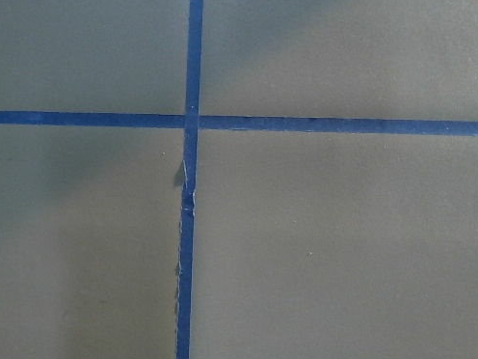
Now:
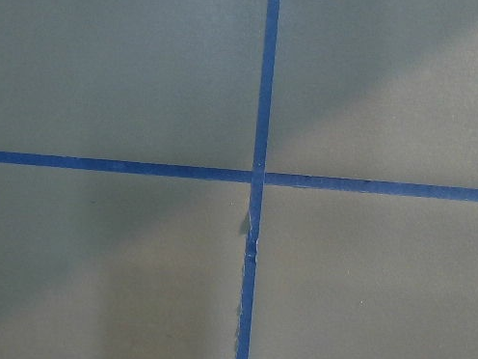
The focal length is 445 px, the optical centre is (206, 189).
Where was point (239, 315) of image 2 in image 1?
[178, 275]
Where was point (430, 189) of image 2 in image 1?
[383, 124]
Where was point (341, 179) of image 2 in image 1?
[284, 119]
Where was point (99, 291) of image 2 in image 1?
[24, 258]
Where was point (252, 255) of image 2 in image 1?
[189, 208]
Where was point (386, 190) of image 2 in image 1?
[335, 128]
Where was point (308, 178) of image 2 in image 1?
[248, 119]
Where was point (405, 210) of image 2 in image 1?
[355, 149]
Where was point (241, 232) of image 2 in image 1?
[176, 183]
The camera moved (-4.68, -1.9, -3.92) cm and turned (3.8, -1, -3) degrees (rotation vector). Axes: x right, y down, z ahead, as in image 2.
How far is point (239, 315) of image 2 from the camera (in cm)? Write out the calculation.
In image 1: (178, 275)
Lens distortion: small
Without the rotation = (178, 275) rotated by (-3.8, 1, 3) degrees = (180, 305)
Shift in x = 180 - 239 = -59 px
Pixels from centre = 180 - 206 = -26 px
Depth = (focal length * move right - pixels from centre * move ahead) / shift = (445 * (-4.68) - (-26) * (-3.92)) / (-59) = (-2082.6 - 101.92) / (-59) = -2184.52 / (-59) = 37.0 cm
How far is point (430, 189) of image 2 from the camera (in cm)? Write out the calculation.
In image 1: (383, 124)
Lens distortion: small
Without the rotation = (383, 124) rotated by (-3.8, 1, 3) degrees = (393, 163)
Shift in x = 393 - 430 = -37 px
Pixels from centre = 393 - 206 = 187 px
Depth = (focal length * move right - pixels from centre * move ahead) / shift = (445 * (-4.68) - 187 * (-3.92)) / (-37) = (-2082.6 - (-733.04)) / (-37) = -1349.56 / (-37) = 36.5 cm
